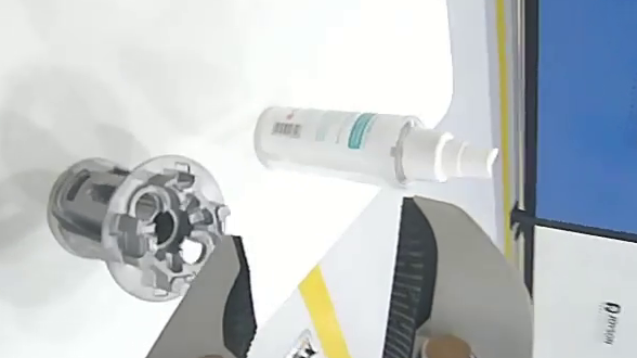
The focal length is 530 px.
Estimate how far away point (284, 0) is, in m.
0.31
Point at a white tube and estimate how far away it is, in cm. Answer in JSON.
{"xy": [343, 144], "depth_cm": 27.4}
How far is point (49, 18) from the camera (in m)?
0.21
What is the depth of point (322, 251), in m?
0.40
